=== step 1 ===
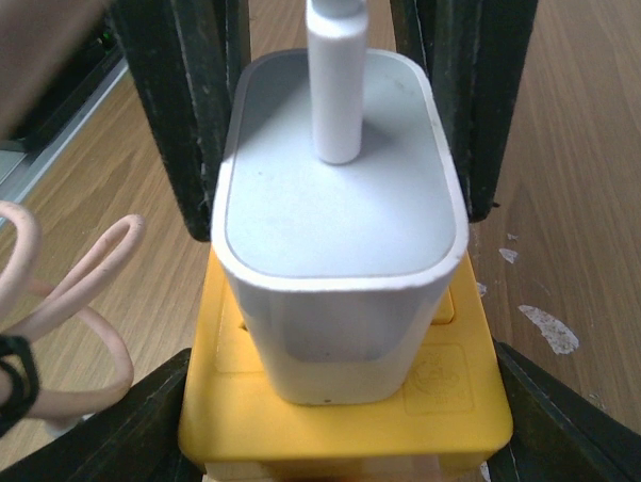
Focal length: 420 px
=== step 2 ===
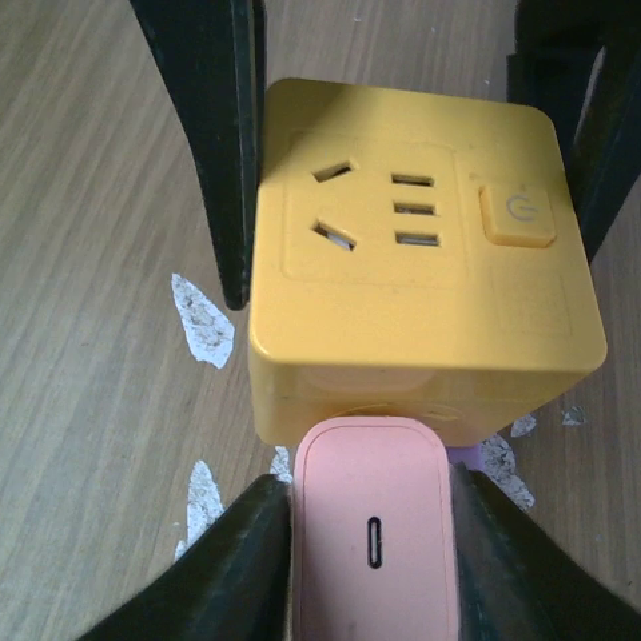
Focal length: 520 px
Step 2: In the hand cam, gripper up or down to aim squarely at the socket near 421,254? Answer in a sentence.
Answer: In the camera picture, the jaws need to travel toward the socket near 421,254 by going up.
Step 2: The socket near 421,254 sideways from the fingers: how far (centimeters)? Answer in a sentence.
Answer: Measured left/right from the fingertips, the socket near 421,254 sits 0.8 centimeters to the right.
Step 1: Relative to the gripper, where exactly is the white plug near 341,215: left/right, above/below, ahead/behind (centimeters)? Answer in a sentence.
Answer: In the tool frame, the white plug near 341,215 is offset from the fingertips by 0.1 centimeters to the left, 5.4 centimeters up and 3.2 centimeters back.
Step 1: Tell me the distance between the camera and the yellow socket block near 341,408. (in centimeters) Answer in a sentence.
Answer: The range from the camera to the yellow socket block near 341,408 is 7.1 centimeters.
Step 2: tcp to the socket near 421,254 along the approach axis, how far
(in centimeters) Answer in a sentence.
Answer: Along where the gripper points, the separation between its tips and the socket near 421,254 is 1.3 centimeters.
